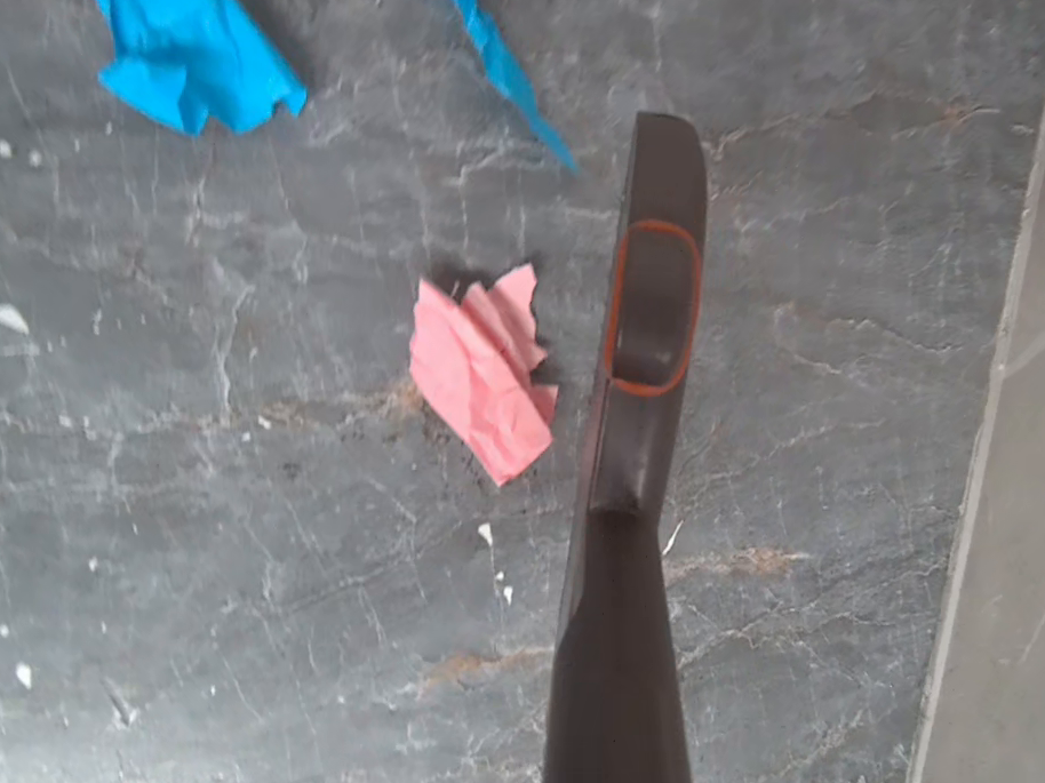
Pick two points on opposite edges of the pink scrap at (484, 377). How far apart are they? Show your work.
Real span ≈ 4.0 cm
Endpoints: (419, 390), (532, 369)
Apparent span = √((532 − 419)² + (390 − 369)²) = 115 px
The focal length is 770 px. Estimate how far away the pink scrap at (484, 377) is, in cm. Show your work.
Depth = focal length × real span / apparent span = 770 × 4.0 / 115 = 26.8 cm
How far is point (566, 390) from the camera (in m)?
0.299
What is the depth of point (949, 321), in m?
0.361
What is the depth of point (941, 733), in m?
0.436
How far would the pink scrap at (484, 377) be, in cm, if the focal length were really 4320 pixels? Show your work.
Depth = focal length × real span / apparent span = 4320 × 4.0 / 115 = 150.3 cm
